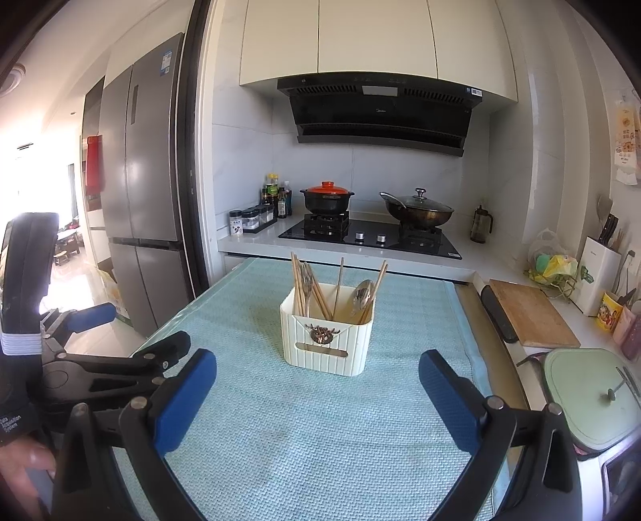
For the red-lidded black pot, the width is 202 millimeters.
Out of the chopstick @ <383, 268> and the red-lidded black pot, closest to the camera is the chopstick.
